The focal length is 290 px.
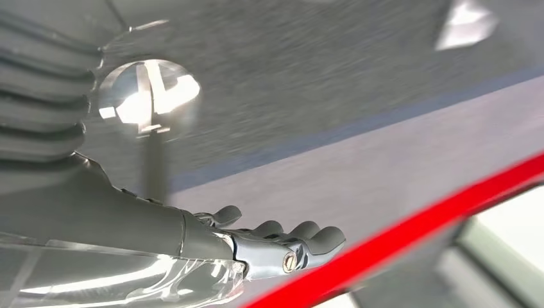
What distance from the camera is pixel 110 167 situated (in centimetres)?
124.0
